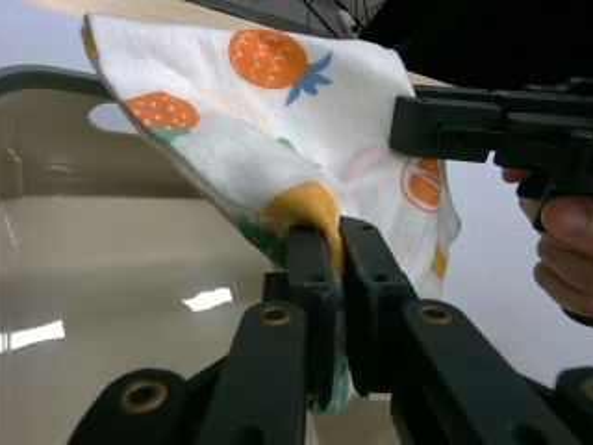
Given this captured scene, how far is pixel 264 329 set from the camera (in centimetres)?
6.6

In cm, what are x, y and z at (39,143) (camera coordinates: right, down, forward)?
(-14.1, -4.3, 21.7)

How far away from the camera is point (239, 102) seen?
5.41 inches

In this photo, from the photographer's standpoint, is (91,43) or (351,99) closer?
(91,43)

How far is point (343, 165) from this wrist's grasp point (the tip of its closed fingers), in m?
0.059

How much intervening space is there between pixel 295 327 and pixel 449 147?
0.122m

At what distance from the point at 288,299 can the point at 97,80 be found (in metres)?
0.182

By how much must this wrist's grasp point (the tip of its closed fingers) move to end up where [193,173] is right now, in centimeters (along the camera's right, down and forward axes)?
(-3.8, -2.0, -0.5)

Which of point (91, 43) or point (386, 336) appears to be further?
point (91, 43)

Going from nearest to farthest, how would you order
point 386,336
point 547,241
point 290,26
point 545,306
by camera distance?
1. point 386,336
2. point 547,241
3. point 545,306
4. point 290,26

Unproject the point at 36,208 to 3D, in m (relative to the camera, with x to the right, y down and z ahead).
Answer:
(-0.154, -0.008, 0.236)

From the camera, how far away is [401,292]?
0.076 metres

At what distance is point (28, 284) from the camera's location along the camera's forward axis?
217 mm

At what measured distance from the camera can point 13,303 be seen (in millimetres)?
210

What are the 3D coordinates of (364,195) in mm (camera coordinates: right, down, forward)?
(28, -11, 164)

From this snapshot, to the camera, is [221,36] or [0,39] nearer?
[221,36]

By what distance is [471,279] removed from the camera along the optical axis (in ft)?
1.450

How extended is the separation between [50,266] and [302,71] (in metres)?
0.179

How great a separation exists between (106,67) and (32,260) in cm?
16.5

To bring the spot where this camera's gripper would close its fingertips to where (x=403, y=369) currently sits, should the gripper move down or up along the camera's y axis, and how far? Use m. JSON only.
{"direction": "down", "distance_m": 0.020}

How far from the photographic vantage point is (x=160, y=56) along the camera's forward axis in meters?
0.113

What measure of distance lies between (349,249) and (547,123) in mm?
106

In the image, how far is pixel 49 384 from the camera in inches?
7.98

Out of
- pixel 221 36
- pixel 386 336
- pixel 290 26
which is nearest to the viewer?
pixel 386 336

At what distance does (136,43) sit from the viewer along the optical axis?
0.361ft

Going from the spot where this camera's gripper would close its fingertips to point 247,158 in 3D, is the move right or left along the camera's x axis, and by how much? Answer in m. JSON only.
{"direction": "left", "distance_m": 0.023}

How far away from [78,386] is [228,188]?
17.0 centimetres
